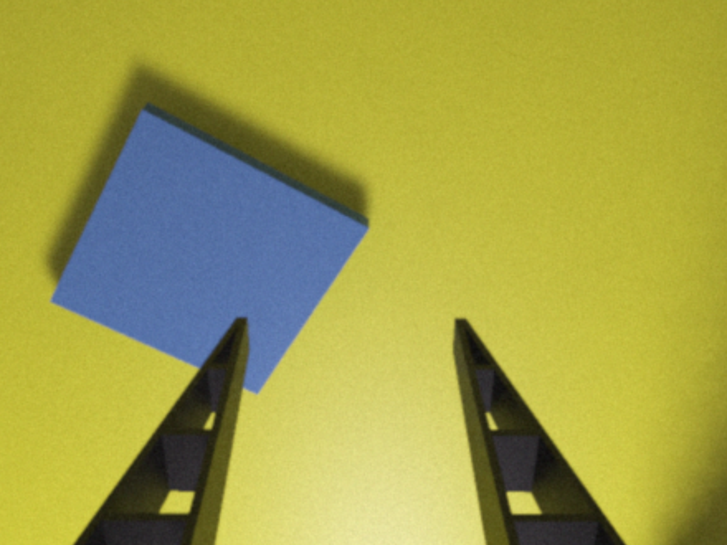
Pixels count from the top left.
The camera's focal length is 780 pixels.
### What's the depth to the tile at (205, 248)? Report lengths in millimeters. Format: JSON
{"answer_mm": 260}

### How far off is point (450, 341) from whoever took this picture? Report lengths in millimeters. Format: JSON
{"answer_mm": 289}

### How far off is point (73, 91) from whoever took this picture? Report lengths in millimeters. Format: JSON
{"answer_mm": 239}

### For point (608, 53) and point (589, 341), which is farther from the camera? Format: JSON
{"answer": "point (589, 341)"}

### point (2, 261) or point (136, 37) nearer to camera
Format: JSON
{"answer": "point (136, 37)"}

